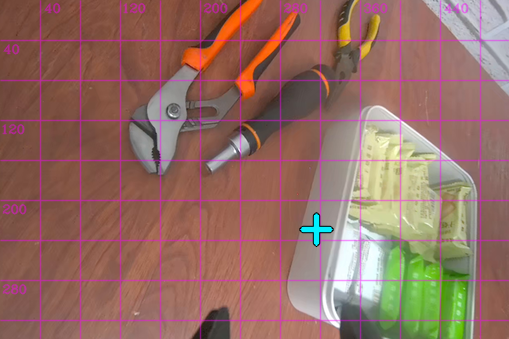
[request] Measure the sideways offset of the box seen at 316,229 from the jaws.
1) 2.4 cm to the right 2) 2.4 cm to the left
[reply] 1) 2.4 cm to the right
